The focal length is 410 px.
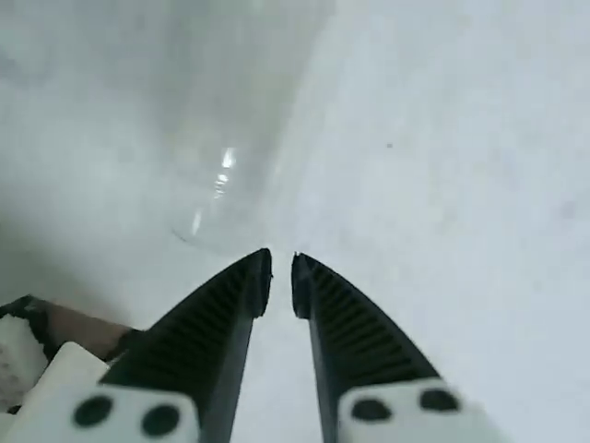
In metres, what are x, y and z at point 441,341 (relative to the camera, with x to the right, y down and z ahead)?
(0.067, 0.059, 0.204)

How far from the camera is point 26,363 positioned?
0.186m

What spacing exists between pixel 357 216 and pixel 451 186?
0.040m

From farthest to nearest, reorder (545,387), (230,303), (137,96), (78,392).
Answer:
(545,387) → (137,96) → (230,303) → (78,392)

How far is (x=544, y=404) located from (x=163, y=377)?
228mm

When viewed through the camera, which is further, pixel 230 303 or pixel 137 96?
pixel 137 96

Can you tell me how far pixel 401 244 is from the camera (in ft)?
0.596

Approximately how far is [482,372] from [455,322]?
3.8 centimetres

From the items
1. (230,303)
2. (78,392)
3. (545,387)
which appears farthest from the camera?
(545,387)

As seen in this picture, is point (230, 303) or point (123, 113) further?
point (123, 113)

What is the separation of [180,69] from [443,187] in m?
0.112

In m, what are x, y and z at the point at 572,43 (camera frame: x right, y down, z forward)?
(0.098, -0.065, 0.151)

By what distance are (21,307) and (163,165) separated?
0.099m

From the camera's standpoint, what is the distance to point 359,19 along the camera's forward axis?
0.477 ft

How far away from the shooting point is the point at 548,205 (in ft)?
0.582

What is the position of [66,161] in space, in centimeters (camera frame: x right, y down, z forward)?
(-9.3, -2.4, 16.4)

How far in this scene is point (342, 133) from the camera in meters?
0.161

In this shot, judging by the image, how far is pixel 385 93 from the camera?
15.6 cm

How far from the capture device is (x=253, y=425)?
22.5cm

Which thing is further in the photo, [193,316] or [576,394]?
[576,394]

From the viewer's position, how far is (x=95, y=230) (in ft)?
0.579

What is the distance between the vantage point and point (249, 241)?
18.0cm

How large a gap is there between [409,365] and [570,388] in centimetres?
19.2
